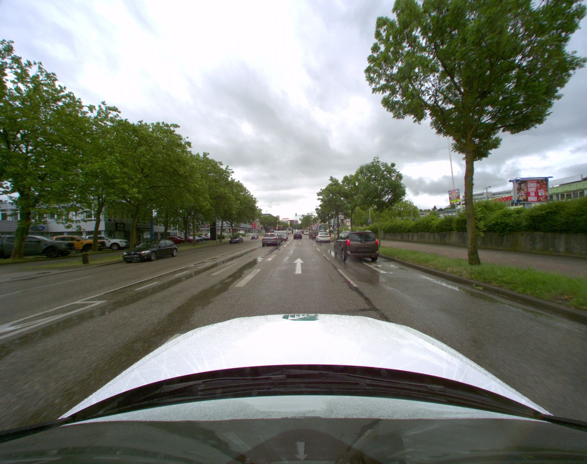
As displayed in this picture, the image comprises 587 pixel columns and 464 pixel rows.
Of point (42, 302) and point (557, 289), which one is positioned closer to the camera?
point (557, 289)

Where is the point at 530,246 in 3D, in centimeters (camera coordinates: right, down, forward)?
(1164, 79, 1098)

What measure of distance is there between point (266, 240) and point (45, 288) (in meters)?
18.5

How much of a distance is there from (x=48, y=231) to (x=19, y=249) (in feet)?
68.5

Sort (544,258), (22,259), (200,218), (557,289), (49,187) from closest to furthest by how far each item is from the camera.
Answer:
(557,289)
(544,258)
(49,187)
(22,259)
(200,218)

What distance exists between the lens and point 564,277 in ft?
15.9

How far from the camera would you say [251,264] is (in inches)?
423

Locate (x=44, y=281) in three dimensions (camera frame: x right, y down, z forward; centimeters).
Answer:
(-1016, 199, 880)

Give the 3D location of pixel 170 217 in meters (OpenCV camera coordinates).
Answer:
(-21.26, -2.24, 36.87)

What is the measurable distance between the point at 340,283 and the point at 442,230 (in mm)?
15305

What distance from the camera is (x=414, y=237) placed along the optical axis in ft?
72.9

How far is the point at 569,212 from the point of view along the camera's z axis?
9.11 metres

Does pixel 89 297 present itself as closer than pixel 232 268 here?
Yes

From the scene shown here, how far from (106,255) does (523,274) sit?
1044 inches

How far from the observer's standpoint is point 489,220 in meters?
12.8

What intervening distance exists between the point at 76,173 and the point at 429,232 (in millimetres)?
27989

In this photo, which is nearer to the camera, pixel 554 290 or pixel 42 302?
pixel 554 290

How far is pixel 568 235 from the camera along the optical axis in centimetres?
942

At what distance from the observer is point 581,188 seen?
145 feet

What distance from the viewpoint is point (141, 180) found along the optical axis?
17.3m

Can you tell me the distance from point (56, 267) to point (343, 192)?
22644 mm

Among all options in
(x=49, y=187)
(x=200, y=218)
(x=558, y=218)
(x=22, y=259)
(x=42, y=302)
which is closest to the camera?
(x=42, y=302)

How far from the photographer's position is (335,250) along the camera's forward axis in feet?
46.8
